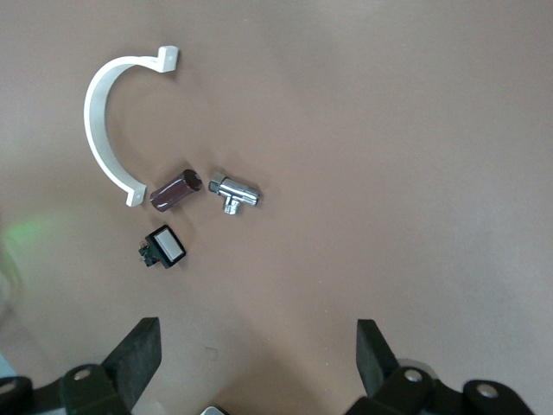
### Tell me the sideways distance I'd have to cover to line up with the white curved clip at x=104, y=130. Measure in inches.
Something like 8.4 in to the left.

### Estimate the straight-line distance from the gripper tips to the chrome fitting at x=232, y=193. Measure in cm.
approx 23.9 cm

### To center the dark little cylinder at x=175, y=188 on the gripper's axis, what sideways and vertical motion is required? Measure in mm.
It's 113 mm to the left and 68 mm up in the gripper's frame.

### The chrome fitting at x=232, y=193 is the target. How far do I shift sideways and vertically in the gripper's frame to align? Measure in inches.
The alignment correction needed for the chrome fitting at x=232, y=193 in the gripper frame is 1.7 in to the left and 2.5 in up.

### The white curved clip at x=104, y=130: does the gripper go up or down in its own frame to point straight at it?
In the gripper's frame, the vertical direction toward the white curved clip at x=104, y=130 is up.

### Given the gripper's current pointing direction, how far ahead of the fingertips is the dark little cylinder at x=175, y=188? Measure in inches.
Around 9.4 in to go.

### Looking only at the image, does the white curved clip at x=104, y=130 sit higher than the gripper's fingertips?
Yes.

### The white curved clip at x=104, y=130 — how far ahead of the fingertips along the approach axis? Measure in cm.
Estimated 27.6 cm.

